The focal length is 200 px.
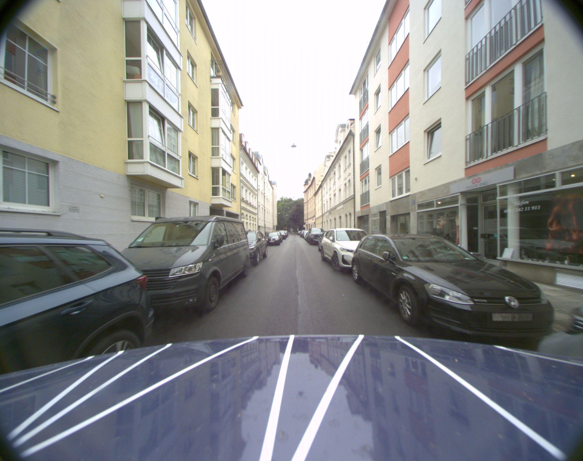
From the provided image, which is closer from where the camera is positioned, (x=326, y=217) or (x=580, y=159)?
(x=580, y=159)

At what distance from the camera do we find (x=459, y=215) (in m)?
8.05

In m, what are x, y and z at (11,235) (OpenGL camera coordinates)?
(-5.68, -0.05, -4.14)

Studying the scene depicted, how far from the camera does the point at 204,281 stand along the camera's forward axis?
3790 mm

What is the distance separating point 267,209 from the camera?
43756 millimetres

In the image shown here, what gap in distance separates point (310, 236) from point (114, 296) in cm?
2078

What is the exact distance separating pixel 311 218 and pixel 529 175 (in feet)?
208

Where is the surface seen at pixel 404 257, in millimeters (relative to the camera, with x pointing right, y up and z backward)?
(3098, -677, -5650)

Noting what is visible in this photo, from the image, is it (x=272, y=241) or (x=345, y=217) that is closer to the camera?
(x=272, y=241)

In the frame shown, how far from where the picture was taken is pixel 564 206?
16.1ft

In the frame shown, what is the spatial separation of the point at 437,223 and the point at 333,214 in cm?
2228

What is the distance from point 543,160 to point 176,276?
8276 mm

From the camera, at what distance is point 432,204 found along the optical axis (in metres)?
9.69

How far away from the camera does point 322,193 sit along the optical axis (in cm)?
4223

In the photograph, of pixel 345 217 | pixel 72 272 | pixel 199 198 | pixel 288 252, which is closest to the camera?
pixel 72 272

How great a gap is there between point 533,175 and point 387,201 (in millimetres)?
7940

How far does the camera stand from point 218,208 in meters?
15.3

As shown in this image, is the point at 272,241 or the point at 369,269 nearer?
the point at 369,269

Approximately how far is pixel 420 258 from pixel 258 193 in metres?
30.2

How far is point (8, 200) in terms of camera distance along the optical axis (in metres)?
4.22

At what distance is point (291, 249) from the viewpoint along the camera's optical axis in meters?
17.7

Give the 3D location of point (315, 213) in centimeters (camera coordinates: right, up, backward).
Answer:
(657, 573, -6042)

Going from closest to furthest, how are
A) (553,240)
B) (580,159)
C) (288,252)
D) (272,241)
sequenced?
(580,159) → (553,240) → (288,252) → (272,241)
